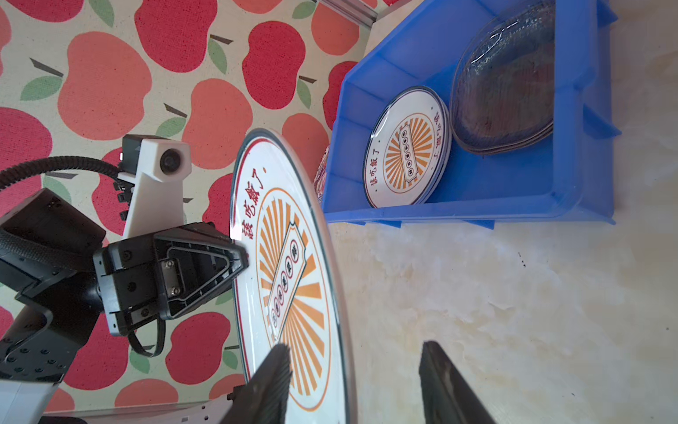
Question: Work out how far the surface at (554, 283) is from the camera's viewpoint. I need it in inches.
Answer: 9.8 inches

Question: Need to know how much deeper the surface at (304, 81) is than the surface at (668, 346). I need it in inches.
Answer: 21.1 inches

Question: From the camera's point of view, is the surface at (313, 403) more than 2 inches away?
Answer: Yes

